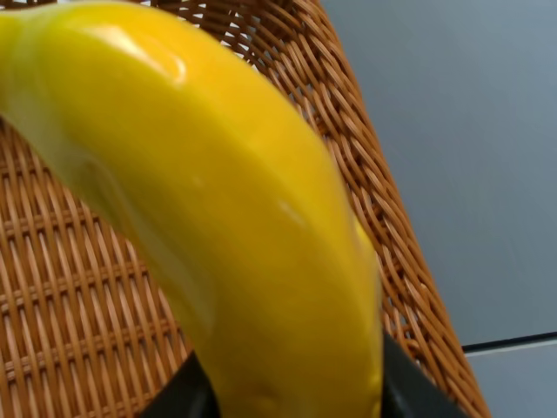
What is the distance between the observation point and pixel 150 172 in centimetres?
6.8

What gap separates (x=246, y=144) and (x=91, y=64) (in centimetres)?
2.1

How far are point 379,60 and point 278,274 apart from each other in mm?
281

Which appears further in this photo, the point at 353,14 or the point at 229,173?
the point at 353,14

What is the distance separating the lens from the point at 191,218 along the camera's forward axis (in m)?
0.070

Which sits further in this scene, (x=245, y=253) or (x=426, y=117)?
(x=426, y=117)

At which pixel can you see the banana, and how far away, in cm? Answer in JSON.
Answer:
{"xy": [218, 200], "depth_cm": 6.9}

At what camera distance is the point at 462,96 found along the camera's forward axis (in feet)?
1.141

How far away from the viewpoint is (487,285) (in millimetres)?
314

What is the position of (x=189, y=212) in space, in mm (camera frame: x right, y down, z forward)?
(-12, 0, 69)

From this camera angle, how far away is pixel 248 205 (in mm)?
70

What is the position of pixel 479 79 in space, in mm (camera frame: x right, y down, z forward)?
(134, -87, 359)

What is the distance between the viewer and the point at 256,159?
2.74 inches

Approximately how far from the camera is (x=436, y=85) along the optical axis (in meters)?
0.341

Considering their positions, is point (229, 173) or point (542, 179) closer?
point (229, 173)

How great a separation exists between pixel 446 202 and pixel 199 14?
0.177 meters

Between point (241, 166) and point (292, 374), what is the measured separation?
0.032m

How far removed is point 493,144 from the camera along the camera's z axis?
1.141 feet
